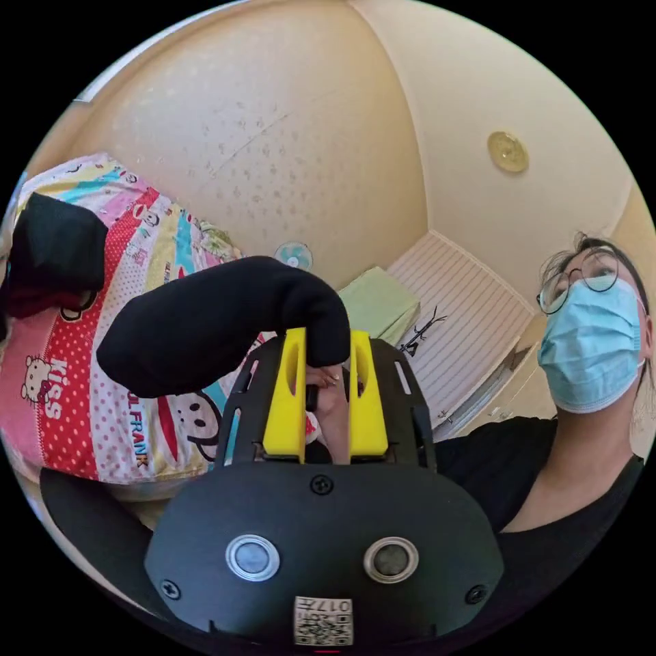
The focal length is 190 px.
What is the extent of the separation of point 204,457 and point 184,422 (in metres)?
0.087

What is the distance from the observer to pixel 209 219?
1341mm

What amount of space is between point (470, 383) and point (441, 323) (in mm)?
975

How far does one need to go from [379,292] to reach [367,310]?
0.343 m

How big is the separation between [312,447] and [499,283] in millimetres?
3538

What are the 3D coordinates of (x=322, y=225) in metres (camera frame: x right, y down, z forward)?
(-0.103, -1.257, 2.066)

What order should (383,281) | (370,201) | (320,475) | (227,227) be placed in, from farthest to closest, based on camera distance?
(383,281), (370,201), (227,227), (320,475)

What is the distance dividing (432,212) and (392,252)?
103.1 cm

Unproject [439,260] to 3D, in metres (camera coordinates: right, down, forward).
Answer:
(1.873, -1.253, 2.906)

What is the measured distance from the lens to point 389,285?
2.792 m

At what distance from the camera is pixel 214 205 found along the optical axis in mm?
1276

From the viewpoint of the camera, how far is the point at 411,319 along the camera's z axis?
2.673 metres

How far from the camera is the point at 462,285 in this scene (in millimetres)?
2644

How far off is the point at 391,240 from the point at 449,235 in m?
1.149

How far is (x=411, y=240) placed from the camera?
308.9cm

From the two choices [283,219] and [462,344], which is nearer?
[283,219]

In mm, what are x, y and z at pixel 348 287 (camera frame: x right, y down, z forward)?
(258, -716, 2967)

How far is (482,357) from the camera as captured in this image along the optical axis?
224.1 centimetres

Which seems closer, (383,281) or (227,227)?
(227,227)

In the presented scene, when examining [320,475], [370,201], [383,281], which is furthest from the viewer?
[383,281]

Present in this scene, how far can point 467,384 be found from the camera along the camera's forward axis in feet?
7.307

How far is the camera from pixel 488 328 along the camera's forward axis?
91.07 inches
